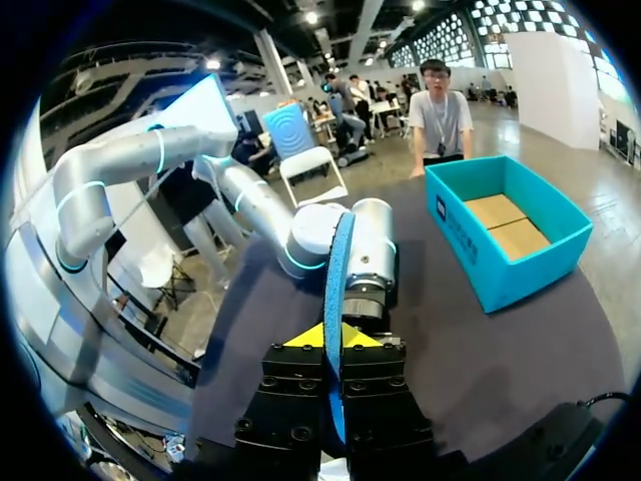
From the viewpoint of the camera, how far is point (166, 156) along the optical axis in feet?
1.00

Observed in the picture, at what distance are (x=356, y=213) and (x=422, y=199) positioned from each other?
0.33 metres

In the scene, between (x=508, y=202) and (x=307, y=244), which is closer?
(x=307, y=244)

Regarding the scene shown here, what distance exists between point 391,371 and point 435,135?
1.59 metres

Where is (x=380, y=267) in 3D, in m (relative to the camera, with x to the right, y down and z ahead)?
(0.076, 0.034, 0.344)

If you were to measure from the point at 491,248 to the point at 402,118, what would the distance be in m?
4.48

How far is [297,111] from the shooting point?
8.264 ft

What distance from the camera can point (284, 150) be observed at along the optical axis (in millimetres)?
2903

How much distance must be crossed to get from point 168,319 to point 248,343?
7.510 feet

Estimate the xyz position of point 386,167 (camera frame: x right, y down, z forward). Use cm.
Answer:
(73.4, -111.7, 280.2)

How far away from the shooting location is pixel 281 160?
3024 mm

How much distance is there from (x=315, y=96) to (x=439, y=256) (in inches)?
237.02

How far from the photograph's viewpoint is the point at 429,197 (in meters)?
0.53

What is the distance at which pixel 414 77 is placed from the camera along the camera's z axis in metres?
4.26

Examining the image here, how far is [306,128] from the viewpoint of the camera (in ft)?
8.81

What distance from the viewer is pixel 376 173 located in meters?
2.75

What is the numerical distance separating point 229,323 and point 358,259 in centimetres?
38.8

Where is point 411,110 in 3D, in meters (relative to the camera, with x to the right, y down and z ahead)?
(0.542, -0.959, 1.199)

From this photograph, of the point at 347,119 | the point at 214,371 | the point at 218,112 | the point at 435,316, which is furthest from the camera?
the point at 347,119

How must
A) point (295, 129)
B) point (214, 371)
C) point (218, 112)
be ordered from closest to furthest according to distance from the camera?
point (214, 371) → point (218, 112) → point (295, 129)

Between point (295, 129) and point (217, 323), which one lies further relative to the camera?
point (295, 129)

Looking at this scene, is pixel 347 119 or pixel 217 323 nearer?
pixel 217 323

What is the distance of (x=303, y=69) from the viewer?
447.1 centimetres
